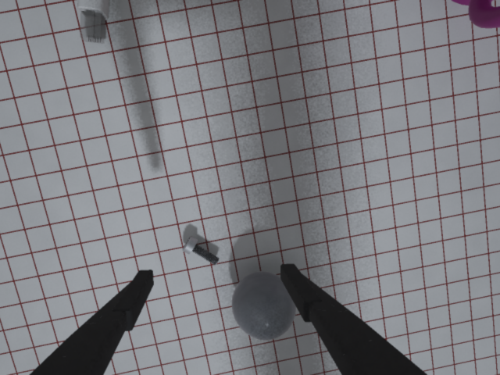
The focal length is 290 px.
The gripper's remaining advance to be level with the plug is 40 mm.
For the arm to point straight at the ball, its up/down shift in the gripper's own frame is 27 mm down.
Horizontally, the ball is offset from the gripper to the right.
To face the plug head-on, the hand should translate 70 mm to the left and 136 mm up.
